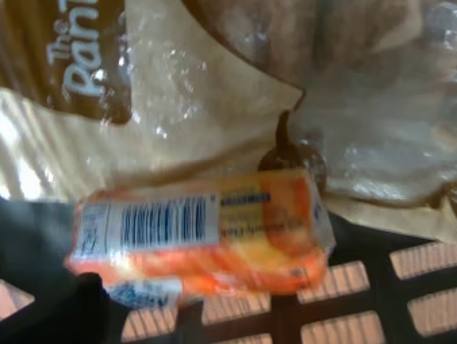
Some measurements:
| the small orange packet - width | 35 millimetres |
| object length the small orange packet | 77 millimetres |
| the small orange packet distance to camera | 121 millimetres |
